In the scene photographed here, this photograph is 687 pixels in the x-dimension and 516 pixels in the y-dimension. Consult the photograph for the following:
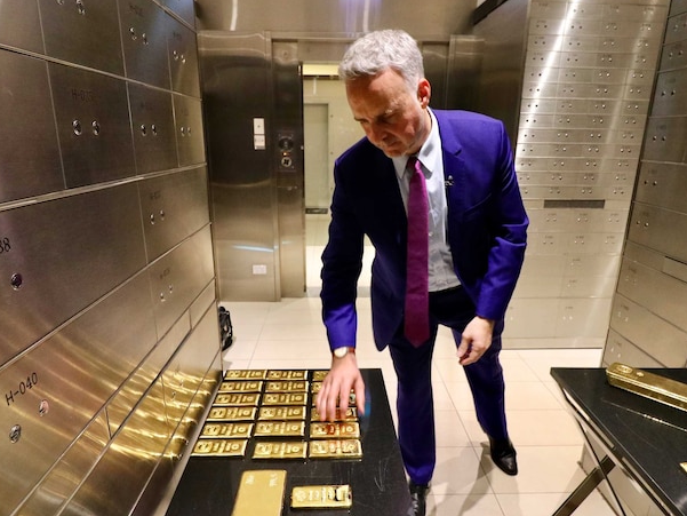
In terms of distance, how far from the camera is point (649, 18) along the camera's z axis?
295 cm

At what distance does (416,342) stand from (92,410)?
104 cm

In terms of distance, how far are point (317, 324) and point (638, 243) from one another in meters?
2.48

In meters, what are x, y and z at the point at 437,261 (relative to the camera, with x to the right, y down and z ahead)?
(0.32, 0.01, 1.64)

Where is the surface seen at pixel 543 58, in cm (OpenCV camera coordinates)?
(125, -124, 300)

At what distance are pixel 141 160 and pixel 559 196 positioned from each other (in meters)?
2.66

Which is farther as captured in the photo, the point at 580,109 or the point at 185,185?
the point at 580,109

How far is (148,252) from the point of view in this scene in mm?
1743

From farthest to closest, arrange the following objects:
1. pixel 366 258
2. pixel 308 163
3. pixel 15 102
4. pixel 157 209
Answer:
pixel 308 163 → pixel 366 258 → pixel 157 209 → pixel 15 102

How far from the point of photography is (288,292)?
459 centimetres

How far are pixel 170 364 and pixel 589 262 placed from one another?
2860 millimetres

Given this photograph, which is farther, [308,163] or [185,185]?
[308,163]

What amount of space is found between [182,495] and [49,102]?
99cm

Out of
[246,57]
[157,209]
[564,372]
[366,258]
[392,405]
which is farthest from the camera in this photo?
[366,258]

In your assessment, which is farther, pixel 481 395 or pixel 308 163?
pixel 308 163

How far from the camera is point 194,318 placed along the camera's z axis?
2297mm

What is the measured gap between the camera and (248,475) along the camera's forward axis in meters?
1.16

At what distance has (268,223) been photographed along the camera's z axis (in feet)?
14.2

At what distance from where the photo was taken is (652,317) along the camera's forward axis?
6.23ft

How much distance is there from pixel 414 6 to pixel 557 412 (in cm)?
337

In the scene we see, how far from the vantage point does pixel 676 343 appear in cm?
176

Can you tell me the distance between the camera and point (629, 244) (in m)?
2.07

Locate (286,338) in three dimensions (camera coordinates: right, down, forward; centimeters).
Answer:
(-44, 62, 365)
